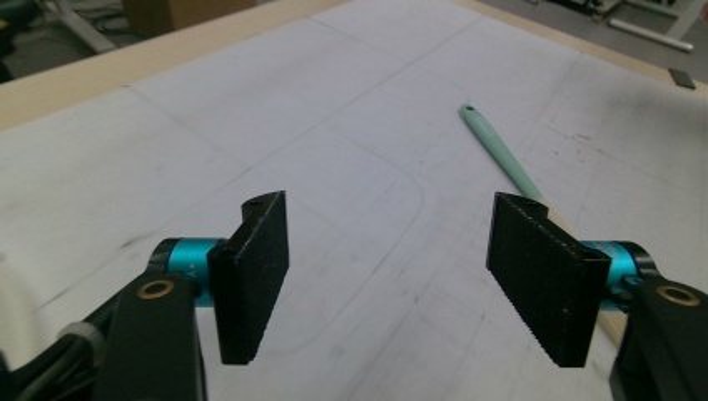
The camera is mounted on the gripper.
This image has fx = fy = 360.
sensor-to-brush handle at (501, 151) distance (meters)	0.265
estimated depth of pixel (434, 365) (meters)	0.160
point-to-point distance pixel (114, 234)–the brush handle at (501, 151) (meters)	0.250
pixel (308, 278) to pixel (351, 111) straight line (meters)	0.151
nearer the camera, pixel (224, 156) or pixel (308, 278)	pixel (308, 278)
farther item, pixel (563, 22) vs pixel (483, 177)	pixel (563, 22)
